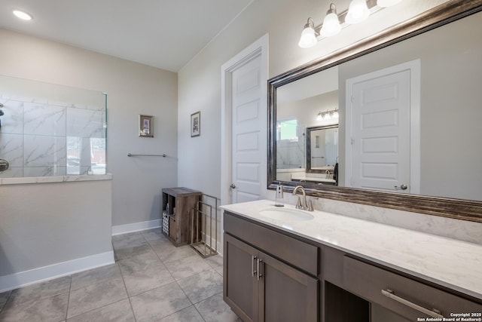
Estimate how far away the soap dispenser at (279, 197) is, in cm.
171.7
